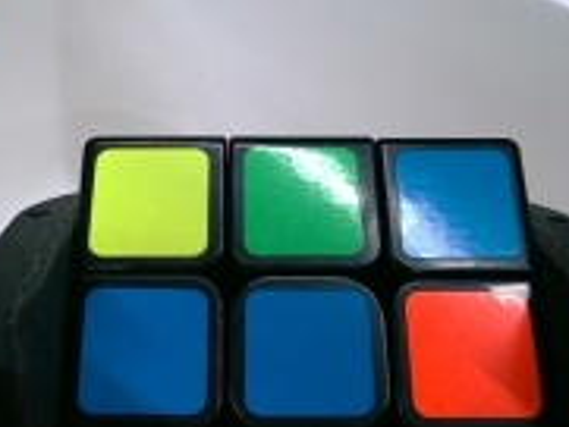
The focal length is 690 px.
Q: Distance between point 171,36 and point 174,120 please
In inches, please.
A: 2.1
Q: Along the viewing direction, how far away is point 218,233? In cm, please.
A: 8.9
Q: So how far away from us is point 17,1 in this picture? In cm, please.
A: 20.2
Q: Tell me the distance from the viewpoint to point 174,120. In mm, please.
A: 275
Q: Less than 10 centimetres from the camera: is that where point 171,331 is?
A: yes
